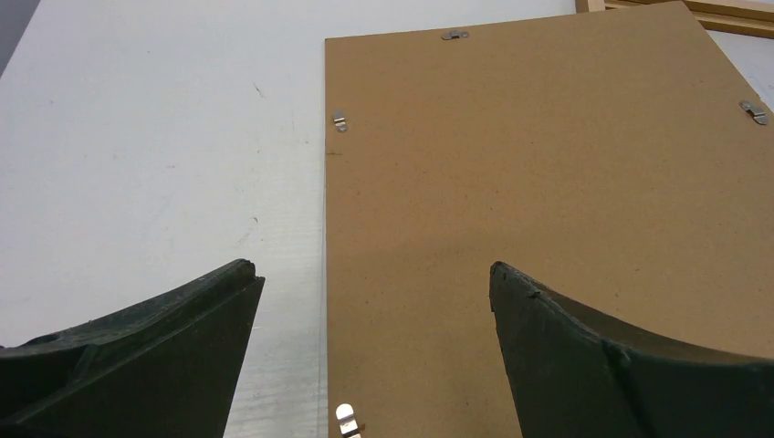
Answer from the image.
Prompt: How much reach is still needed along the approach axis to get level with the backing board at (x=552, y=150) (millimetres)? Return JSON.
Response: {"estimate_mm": 131}

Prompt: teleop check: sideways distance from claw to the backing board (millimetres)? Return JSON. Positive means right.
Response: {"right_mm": 119}

